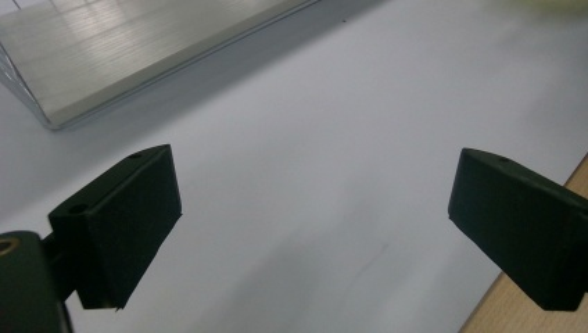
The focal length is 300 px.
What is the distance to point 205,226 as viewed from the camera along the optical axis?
15.8 cm

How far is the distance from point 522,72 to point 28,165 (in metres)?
0.35

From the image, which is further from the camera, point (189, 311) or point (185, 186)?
point (185, 186)

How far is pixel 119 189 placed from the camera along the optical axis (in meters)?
0.07

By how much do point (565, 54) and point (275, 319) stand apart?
0.974 ft

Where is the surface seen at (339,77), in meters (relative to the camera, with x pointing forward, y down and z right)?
(0.226, -0.067, 0.034)

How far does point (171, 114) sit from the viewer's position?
0.20m

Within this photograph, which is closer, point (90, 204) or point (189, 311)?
point (90, 204)

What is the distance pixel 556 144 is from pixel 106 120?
0.963 feet

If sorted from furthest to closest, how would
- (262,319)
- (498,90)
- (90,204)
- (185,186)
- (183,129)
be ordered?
(498,90) → (183,129) → (185,186) → (262,319) → (90,204)

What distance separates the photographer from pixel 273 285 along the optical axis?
0.463ft

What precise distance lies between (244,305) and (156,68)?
6.79 inches

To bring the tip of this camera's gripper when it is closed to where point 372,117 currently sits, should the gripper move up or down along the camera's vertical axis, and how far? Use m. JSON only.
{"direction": "up", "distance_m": 0.035}

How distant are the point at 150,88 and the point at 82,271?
0.18 metres

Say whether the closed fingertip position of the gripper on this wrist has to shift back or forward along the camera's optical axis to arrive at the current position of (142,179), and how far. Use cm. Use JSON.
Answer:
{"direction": "back", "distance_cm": 3.4}

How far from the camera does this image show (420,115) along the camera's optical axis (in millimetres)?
203

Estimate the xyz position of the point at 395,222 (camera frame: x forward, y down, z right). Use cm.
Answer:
(15.9, 2.9, 5.4)

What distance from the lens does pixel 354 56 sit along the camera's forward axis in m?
0.24

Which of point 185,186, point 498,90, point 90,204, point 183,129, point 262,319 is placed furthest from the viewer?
point 498,90

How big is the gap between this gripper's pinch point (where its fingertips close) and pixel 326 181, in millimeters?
63

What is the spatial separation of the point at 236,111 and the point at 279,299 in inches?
4.88

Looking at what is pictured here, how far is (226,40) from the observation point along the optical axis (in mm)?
241

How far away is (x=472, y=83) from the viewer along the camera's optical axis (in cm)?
22.1

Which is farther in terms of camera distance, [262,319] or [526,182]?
[262,319]

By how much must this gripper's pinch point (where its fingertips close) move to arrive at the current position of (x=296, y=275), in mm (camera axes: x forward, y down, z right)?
(32, 50, -9)

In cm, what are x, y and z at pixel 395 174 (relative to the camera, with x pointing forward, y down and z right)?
(17.6, 0.4, 6.0)

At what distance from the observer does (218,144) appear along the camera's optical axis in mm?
189
